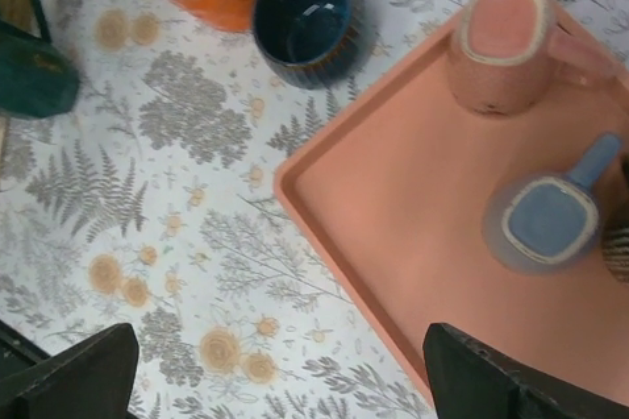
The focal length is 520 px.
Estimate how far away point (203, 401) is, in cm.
48.6
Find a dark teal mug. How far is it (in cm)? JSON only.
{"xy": [12, 71], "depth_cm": 43.0}
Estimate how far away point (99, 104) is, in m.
0.507
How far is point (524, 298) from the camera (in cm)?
36.4
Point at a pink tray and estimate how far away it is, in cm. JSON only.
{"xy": [387, 190], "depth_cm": 39.5}
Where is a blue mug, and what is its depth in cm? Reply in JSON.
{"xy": [313, 36], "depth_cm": 41.7}
